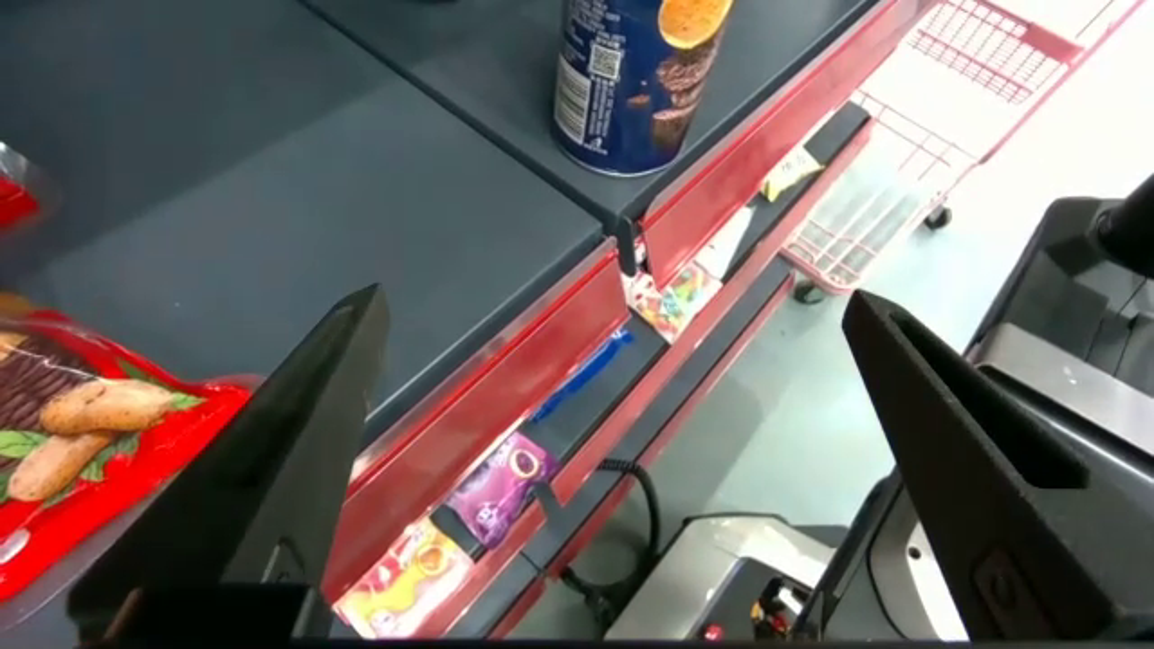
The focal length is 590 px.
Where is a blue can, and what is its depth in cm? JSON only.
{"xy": [639, 44], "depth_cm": 22.5}
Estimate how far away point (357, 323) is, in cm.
10.9
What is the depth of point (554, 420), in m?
0.650
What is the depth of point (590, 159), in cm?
27.5
